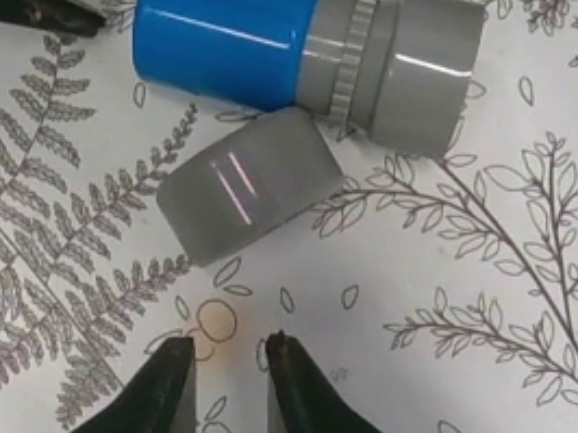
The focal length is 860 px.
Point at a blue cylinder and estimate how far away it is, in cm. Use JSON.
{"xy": [224, 18], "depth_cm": 15.0}
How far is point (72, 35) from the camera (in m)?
0.18
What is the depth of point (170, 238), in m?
0.18
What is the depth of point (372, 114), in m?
0.15
